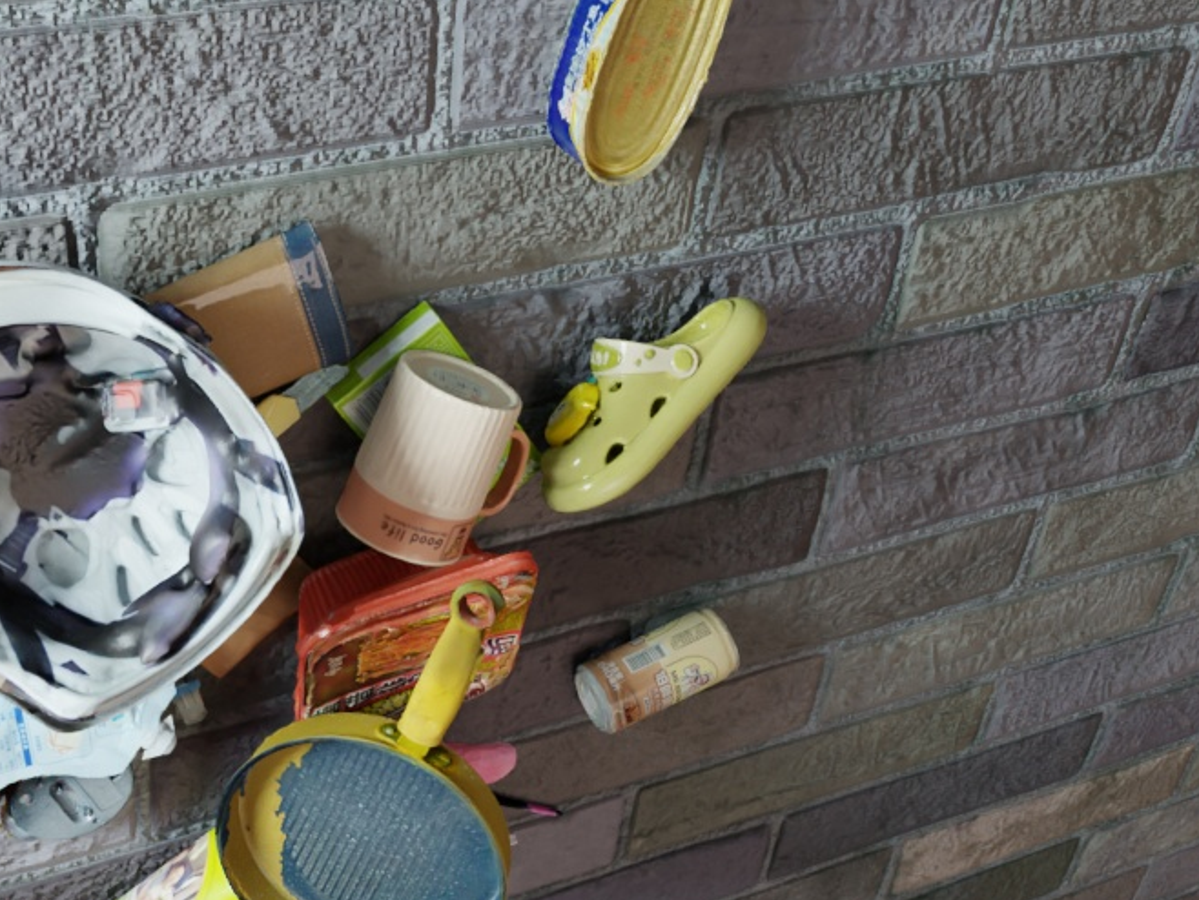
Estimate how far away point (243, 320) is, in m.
0.945
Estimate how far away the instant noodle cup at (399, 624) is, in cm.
110.3
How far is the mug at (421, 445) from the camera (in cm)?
101.6
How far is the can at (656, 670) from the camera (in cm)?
128.6
